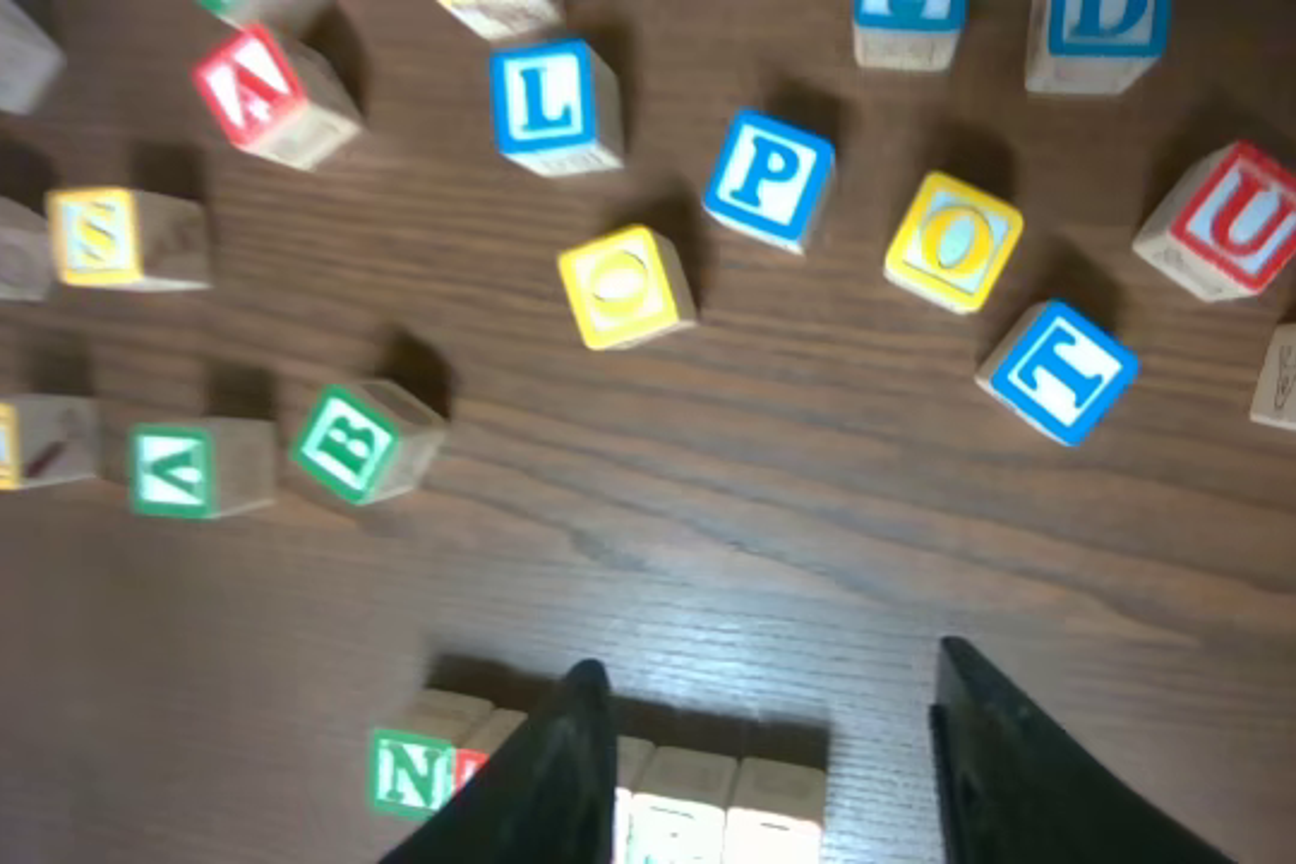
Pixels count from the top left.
Teleop here, how wide is the yellow cube at [958, 236] so I can set the jaws? Answer in inches. Reply in plain English.
Around 1.1 inches, I'd say.

Identify the one closer to the camera: the yellow cube at [958, 236] or the light-wood cube at [46, 430]. Reply in plain English.
That would be the yellow cube.

Using depth, how far is the yellow cube at [958, 236] from the light-wood cube at [46, 430]? Answer in inches. Reply in plain English.
roughly 12.6 inches

